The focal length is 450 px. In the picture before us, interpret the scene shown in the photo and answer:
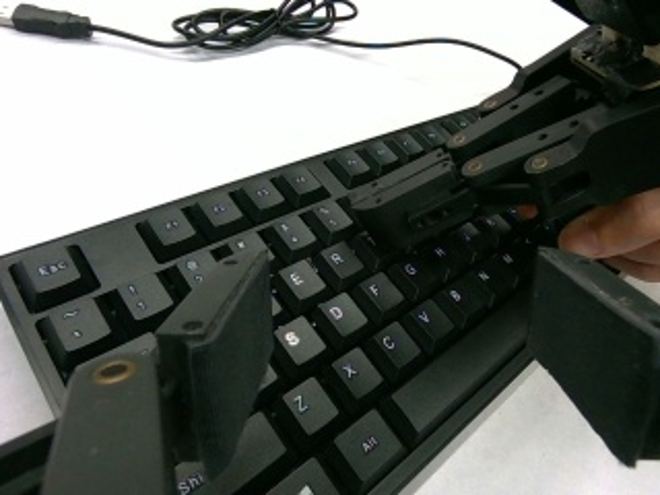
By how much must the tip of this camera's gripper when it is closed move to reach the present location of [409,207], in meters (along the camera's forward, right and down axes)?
(0.052, 0.010, -0.022)

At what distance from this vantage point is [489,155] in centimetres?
15.5

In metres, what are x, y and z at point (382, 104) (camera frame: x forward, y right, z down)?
(0.287, 0.034, -0.093)

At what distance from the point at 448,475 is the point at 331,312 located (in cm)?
6.9

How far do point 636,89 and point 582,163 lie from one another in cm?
2.8

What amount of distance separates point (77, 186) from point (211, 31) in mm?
131

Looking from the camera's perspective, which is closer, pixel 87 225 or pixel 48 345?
pixel 48 345

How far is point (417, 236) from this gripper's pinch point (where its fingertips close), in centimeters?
6.1

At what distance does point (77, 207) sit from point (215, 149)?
67 millimetres

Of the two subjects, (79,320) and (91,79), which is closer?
(79,320)

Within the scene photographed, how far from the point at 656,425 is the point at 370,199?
12.4 cm

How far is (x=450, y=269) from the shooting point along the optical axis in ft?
0.600

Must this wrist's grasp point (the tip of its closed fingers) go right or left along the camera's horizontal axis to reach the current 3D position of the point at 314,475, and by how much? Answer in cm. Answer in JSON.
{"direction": "left", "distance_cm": 2.3}

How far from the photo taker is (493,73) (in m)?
0.354

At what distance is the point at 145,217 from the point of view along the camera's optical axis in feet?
0.546

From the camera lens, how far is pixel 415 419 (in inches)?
5.57

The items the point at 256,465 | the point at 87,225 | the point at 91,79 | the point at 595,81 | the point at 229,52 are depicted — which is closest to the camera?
the point at 256,465

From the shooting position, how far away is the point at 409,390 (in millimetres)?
147

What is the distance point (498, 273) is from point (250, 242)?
10.4cm

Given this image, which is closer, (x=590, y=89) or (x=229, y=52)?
(x=590, y=89)

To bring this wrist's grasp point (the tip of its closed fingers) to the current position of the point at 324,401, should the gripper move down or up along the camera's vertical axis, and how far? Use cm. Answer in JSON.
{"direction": "down", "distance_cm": 4.0}

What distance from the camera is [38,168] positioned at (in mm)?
195

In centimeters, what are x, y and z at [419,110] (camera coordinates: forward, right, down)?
(29.3, 6.0, -9.1)

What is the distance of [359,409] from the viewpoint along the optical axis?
14.2cm

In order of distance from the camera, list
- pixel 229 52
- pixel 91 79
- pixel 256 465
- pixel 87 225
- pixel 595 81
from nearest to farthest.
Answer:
pixel 256 465 → pixel 595 81 → pixel 87 225 → pixel 91 79 → pixel 229 52

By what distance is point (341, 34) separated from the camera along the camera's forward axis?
333 millimetres

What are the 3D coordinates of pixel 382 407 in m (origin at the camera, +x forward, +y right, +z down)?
(0.143, 0.017, 0.052)
